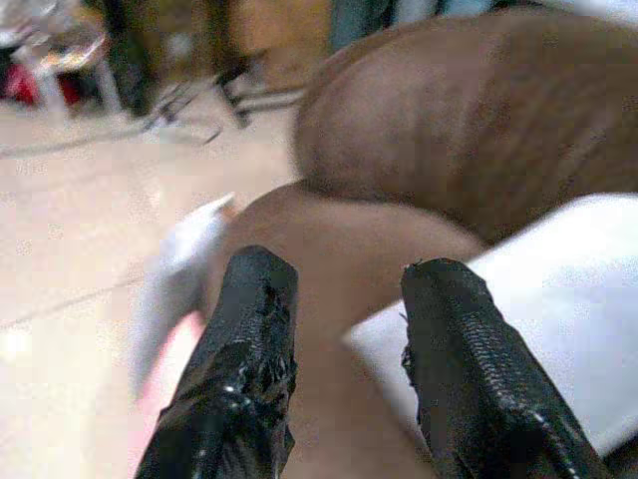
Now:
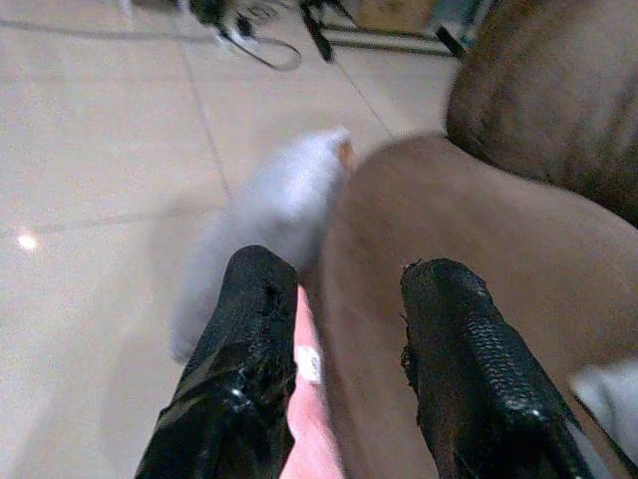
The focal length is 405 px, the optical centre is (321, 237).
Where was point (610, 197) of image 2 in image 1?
[417, 202]
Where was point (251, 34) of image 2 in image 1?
[175, 118]
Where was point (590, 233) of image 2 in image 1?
[395, 231]
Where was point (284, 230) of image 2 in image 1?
[179, 277]
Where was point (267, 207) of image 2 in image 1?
[167, 264]
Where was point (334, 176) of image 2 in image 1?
[219, 231]
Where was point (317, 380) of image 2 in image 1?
hidden
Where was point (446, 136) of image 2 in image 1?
[299, 183]
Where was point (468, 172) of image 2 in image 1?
[308, 208]
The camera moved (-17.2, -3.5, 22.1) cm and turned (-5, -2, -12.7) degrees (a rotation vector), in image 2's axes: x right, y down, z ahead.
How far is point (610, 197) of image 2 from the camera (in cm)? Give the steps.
Match in image 1: (417, 202)
Lens distortion: small
Without the rotation = (417, 202) rotated by (5, 2, 12.7) degrees = (442, 190)
Parallax in x = 442 - 610 = -168 px
Pixels from centre = 442 - 321 = 121 px
Depth = (focal length * move right - pixels from centre * move ahead) / parallax = (405 * (-17.2) - 121 * 22.1) / (-168) = (-6966 - 2674.1) / (-168) = -9640.1 / (-168) = 57.4 cm
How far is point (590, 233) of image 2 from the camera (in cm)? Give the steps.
Match in image 1: (395, 231)
Lens distortion: small
Without the rotation = (395, 231) rotated by (5, 2, 12.7) degrees = (413, 214)
Parallax in x = 413 - 590 = -177 px
Pixels from centre = 413 - 321 = 92 px
Depth = (focal length * move right - pixels from centre * move ahead) / parallax = (405 * (-17.2) - 92 * 22.1) / (-177) = (-6966 - 2033.2) / (-177) = -8999.2 / (-177) = 50.8 cm
